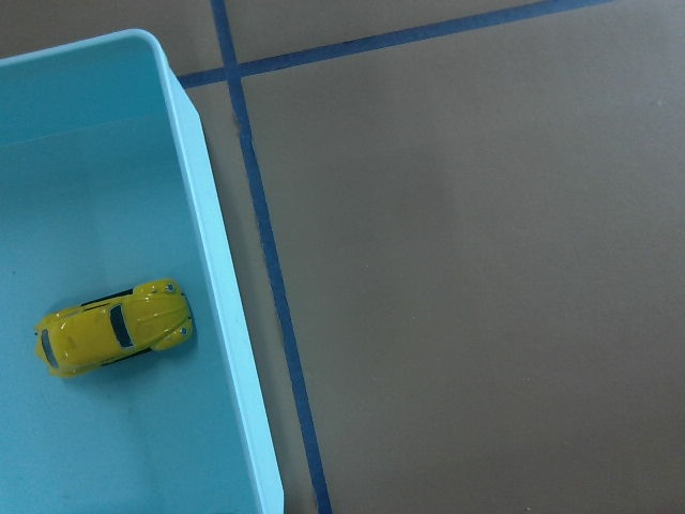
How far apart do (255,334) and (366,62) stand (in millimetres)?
220

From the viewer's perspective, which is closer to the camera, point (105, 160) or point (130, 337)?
point (130, 337)

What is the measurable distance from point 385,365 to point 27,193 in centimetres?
29.4

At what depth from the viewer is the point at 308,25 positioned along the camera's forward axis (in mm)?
371

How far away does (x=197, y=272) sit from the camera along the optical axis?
14.45 inches

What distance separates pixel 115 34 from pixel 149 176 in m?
0.117

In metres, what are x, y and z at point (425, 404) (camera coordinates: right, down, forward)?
(0.061, 0.112, 0.373)

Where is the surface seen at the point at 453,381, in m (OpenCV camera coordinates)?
(0.083, 0.095, 0.374)

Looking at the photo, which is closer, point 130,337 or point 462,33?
point 130,337

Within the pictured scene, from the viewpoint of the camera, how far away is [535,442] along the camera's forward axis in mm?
375

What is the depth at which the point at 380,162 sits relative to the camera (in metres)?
0.372

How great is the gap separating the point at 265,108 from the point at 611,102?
26.2 cm

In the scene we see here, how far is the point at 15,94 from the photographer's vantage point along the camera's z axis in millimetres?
302

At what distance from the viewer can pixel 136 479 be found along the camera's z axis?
36.5 centimetres

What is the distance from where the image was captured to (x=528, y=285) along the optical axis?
375mm

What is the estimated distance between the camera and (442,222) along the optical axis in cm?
37.3

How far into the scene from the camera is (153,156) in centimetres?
36.6

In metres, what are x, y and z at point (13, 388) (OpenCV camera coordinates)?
(-0.243, 0.098, 0.363)

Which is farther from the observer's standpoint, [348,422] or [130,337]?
[348,422]

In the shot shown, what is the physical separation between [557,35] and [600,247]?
0.539ft

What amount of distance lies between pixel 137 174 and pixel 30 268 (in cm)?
10.5
